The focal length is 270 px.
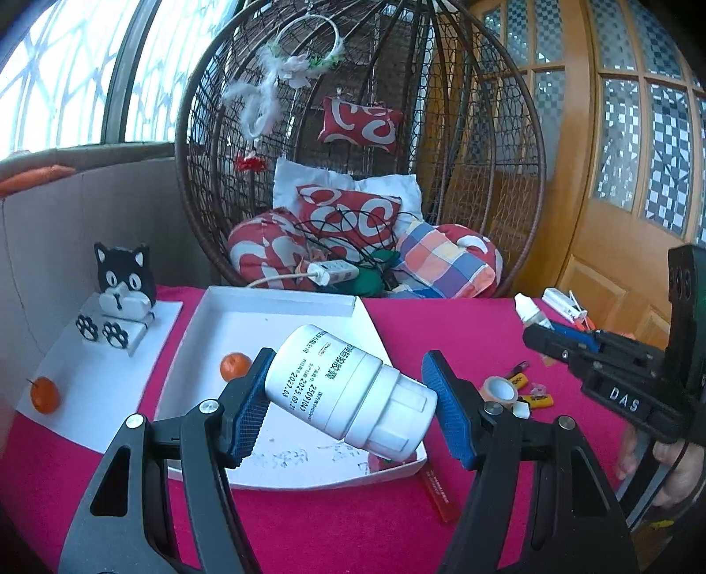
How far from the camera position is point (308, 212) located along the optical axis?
84.0 centimetres

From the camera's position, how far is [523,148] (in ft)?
2.11

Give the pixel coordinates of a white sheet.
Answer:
[88, 371]

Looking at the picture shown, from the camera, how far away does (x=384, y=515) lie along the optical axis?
18.2 centimetres

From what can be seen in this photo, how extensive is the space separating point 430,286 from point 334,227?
0.37 metres

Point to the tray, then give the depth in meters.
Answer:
(283, 305), 0.434 meters

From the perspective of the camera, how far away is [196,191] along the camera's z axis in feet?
1.54

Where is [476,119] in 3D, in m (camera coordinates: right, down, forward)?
(0.510, -0.676, 0.846)

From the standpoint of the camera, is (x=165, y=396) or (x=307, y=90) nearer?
(x=165, y=396)

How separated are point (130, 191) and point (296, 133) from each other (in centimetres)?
64.7

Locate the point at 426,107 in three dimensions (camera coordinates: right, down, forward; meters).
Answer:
(0.357, -0.836, 1.018)

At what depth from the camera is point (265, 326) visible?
0.40m

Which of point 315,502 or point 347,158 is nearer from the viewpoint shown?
point 315,502

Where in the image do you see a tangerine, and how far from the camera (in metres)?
[235,367], 0.280 metres

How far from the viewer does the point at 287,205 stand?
852mm

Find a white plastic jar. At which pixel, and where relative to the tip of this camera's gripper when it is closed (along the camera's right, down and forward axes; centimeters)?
(349,395), offset (0.0, 0.0, -4.7)

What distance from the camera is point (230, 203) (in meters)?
0.68

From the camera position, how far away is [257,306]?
0.42 metres

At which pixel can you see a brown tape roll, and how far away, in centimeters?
(499, 389), 29.9 centimeters

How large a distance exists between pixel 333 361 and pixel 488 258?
2.078 feet

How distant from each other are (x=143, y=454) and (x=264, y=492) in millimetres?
193

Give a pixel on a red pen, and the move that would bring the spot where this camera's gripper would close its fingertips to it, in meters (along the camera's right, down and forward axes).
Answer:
[437,490], offset (0.086, 0.159, 0.068)

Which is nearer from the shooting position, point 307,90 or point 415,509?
point 415,509
